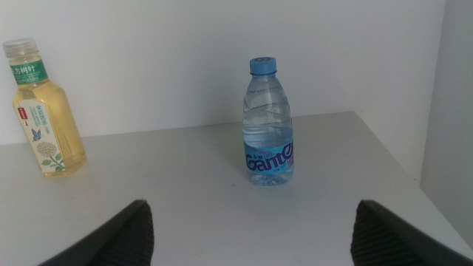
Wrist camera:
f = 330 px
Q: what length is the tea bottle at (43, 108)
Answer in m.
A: I'd guess 0.204 metres.
